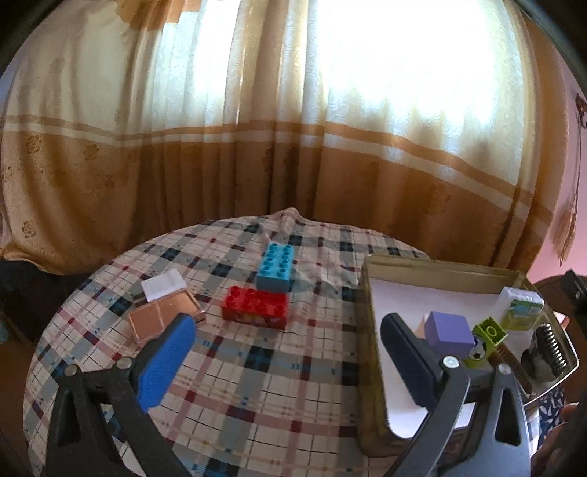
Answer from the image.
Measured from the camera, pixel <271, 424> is 12.3 cm away.
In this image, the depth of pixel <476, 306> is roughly 21.2 cm.
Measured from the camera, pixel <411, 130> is 40.7 cm away.
